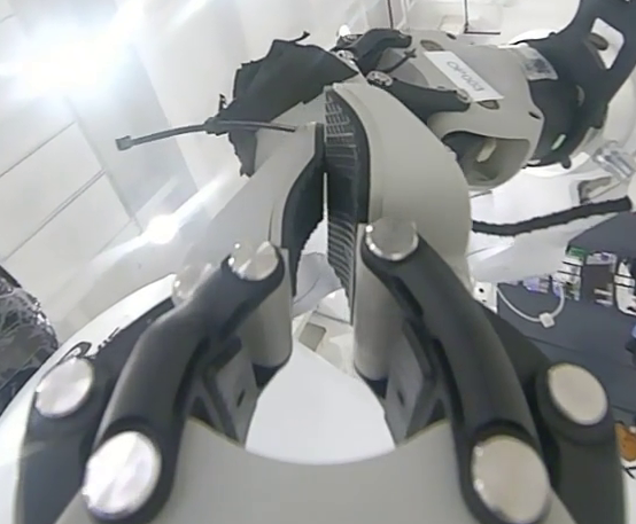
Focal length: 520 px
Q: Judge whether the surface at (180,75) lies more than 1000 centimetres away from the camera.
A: no
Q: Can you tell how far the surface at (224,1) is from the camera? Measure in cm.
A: It's 565.6 centimetres away.
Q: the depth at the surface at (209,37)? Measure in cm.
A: I'd estimate 569.8 centimetres.
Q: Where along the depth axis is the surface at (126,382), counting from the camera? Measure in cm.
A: Its depth is about 7.3 centimetres.
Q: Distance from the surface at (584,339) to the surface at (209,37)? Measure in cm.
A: It's about 504.0 centimetres.
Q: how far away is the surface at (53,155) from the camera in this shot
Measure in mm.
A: The depth is 5066 millimetres.
